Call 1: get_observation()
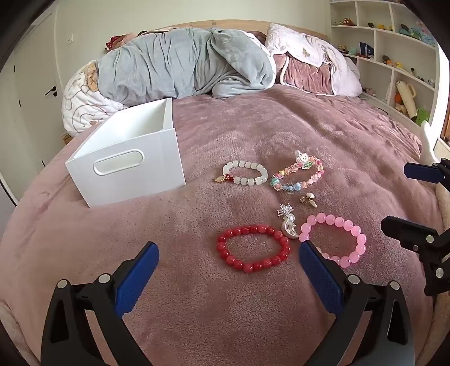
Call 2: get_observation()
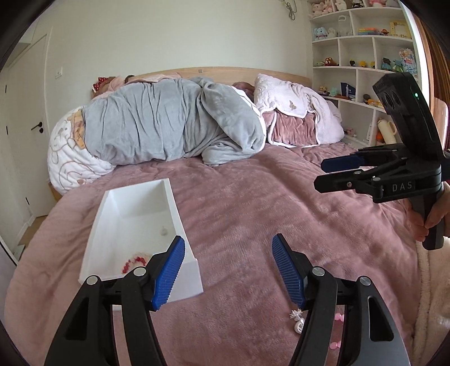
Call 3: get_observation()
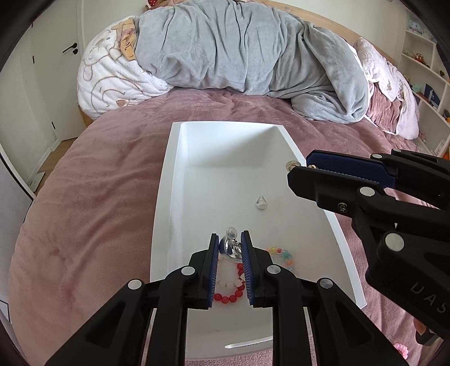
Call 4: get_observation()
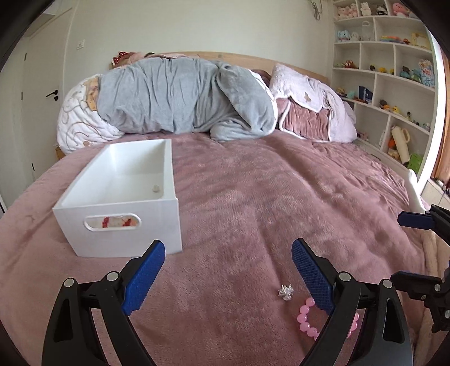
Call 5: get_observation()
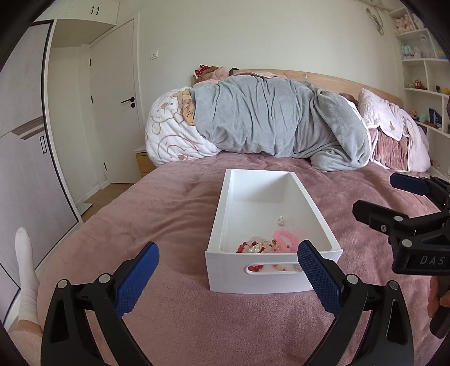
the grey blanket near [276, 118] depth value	704 millimeters
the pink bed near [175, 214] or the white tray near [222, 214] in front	The white tray
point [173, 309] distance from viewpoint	207 millimeters
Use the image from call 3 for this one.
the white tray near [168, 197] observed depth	156 millimeters
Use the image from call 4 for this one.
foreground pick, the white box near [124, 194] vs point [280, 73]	The white box near [124, 194]
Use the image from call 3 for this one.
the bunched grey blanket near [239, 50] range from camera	417 millimeters
